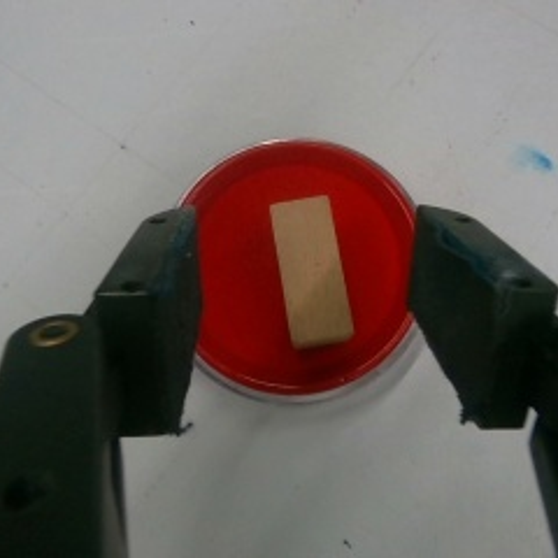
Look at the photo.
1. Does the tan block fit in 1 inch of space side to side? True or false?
true
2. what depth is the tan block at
It's 4.8 inches away.
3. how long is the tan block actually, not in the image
It comes to about 1.4 inches.
